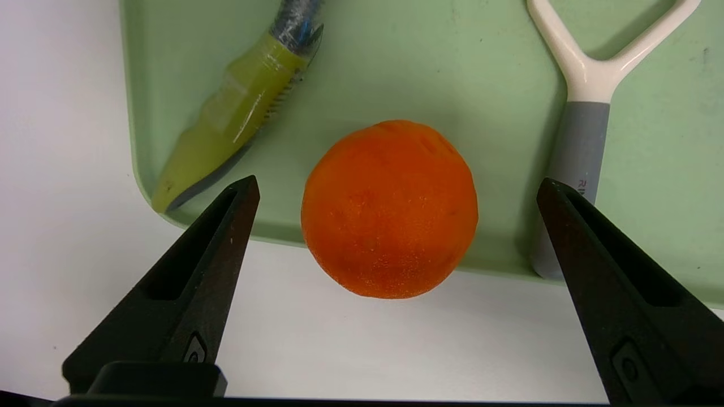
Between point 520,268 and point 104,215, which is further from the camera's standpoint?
point 104,215

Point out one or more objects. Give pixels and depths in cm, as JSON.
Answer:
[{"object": "yellow-green handle", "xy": [238, 119], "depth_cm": 17.7}]

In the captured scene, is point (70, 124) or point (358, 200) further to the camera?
point (70, 124)

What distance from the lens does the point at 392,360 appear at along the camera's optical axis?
226 millimetres

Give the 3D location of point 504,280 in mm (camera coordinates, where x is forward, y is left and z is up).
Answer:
(205, -78, -40)

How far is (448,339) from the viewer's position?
21.8cm

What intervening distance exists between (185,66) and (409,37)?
121 millimetres

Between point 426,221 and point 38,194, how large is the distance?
0.828 feet

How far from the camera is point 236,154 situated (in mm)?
186

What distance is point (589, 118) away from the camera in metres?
0.165

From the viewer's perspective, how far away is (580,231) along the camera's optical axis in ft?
0.327

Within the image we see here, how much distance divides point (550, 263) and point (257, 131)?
0.159 metres

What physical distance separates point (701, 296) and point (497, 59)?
16.3cm

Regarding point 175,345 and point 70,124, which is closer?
point 175,345

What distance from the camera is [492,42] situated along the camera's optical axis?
0.174 m

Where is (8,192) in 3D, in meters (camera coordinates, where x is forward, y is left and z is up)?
(0.235, 0.230, 0.010)

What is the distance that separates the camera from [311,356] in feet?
0.770

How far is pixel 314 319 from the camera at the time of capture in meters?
0.228
